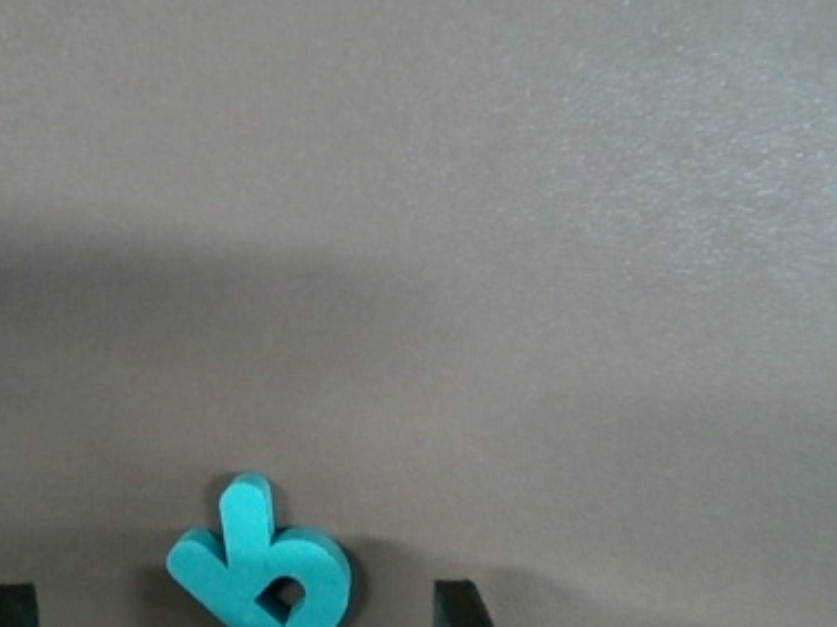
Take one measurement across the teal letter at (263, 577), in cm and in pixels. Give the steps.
Real span ~ 2.5 cm
Edge pixels: (224, 623), (307, 528)
Span in pixels = sqrt((307 - 224)**2 + (623 - 528)**2) = 126 px
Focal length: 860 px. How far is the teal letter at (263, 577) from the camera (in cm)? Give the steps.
Distance = focal length * real span / span in pixels = 860 * 2.5 / 126 = 17.1 cm
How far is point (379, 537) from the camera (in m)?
0.174
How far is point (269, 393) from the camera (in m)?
0.174
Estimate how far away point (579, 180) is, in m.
0.164
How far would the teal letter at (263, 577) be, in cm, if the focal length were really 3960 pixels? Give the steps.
Distance = focal length * real span / span in pixels = 3960 * 2.5 / 126 = 78.6 cm
